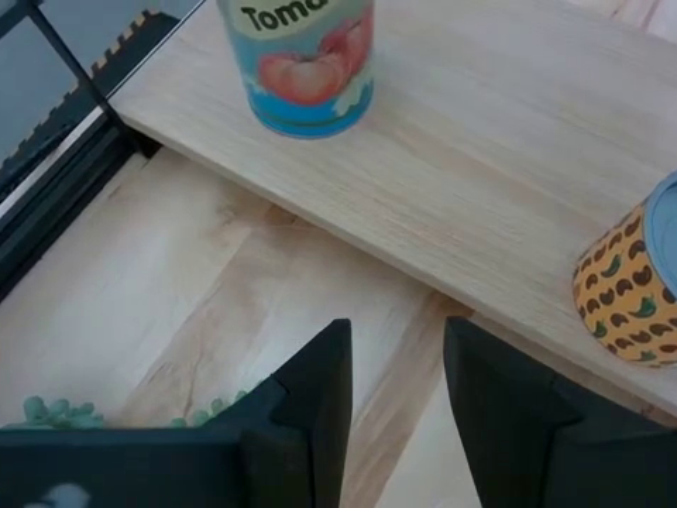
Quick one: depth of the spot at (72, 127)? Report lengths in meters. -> 0.277 m
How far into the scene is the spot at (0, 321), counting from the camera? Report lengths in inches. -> 10.0 in
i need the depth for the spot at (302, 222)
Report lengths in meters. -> 0.268 m
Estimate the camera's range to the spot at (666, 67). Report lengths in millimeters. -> 246 mm
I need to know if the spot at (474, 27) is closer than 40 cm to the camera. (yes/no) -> Yes
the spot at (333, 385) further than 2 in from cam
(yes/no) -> Yes
